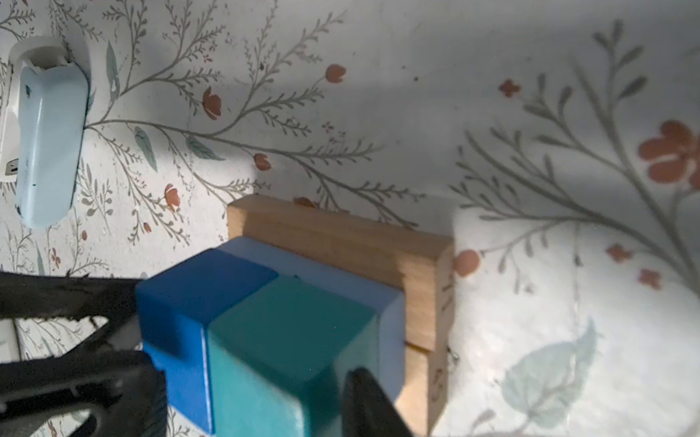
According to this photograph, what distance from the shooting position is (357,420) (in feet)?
0.301

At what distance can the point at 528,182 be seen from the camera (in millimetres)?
118

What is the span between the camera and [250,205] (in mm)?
157

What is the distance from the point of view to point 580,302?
12.2 centimetres

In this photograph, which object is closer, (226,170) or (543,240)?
(543,240)

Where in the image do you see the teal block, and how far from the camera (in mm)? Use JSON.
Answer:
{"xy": [288, 341], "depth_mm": 104}

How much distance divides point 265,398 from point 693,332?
0.289 ft

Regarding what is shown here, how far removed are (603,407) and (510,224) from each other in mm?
43

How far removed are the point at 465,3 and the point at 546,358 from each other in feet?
0.278

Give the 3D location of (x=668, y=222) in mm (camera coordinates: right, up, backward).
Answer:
(62, 1, -108)

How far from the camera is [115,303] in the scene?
127mm

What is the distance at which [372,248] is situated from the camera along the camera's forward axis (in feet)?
0.427

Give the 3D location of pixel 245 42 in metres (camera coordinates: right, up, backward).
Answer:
(-0.037, 0.058, -0.148)

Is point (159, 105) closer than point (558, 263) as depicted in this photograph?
No

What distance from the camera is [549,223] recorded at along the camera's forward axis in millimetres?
119

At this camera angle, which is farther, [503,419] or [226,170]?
[226,170]

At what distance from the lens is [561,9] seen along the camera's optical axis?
0.336ft
